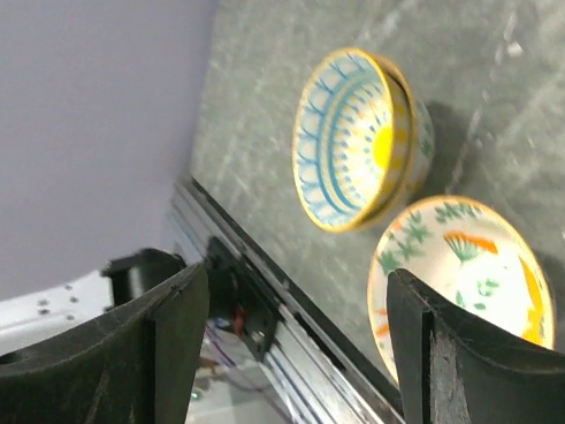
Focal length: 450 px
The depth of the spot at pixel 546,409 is 5 cm.
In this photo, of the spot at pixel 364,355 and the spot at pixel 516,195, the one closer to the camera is the spot at pixel 516,195.
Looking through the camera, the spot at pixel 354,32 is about 40 cm away.
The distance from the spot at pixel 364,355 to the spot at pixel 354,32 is 28 cm.
